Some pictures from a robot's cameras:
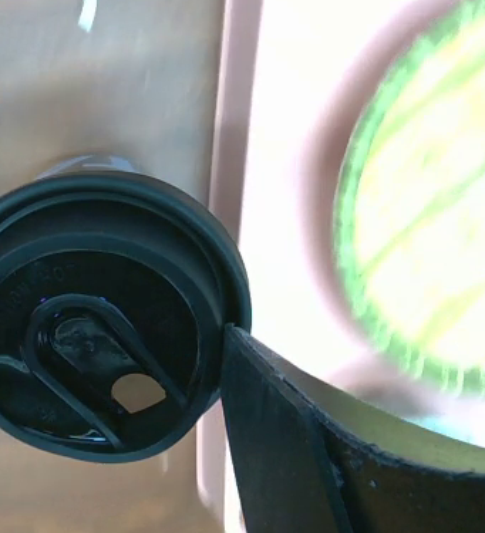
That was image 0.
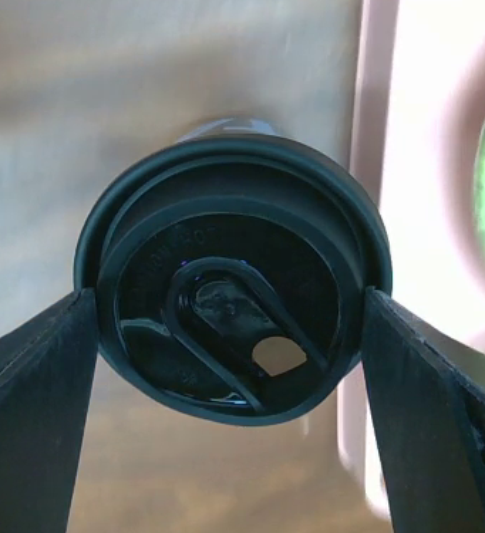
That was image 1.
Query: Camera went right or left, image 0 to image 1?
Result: left
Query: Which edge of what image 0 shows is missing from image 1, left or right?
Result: right
